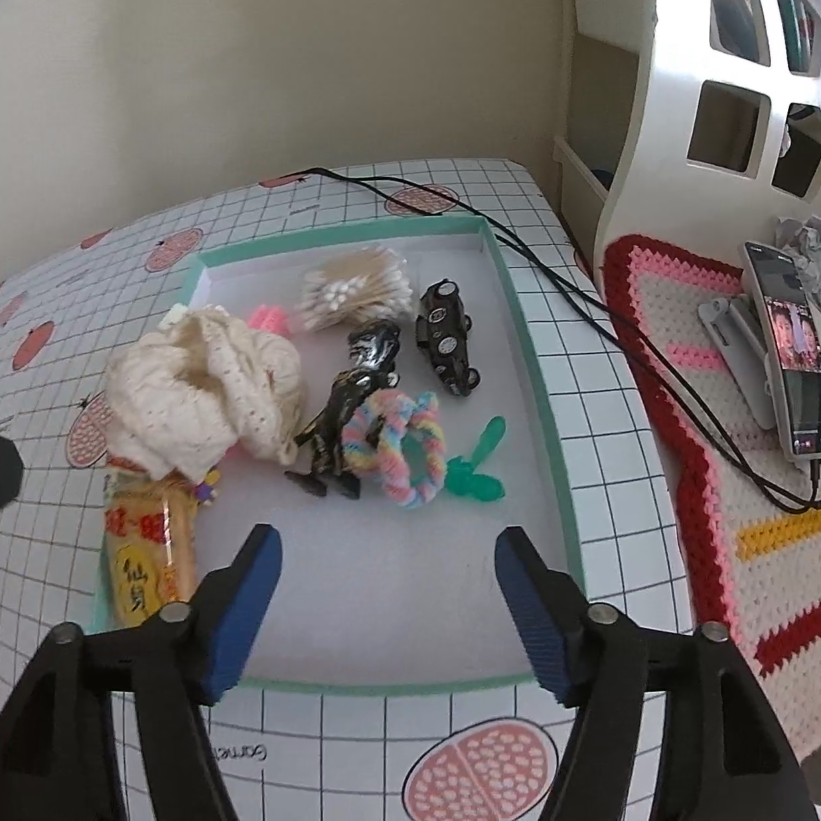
Question: Which side of the pastel rainbow twisted scrunchie seen at <394, 408>, left or right from the camera's view, can a gripper come in from sideways with no risk of bumping the fluffy cream scrunchie seen at <203, 384>?
Answer: right

Question: In image pixel coordinates, with x growing rightward, does the pastel rainbow twisted scrunchie seen at <394, 408> have a larger x value than the fluffy cream scrunchie seen at <203, 384>?
Answer: yes

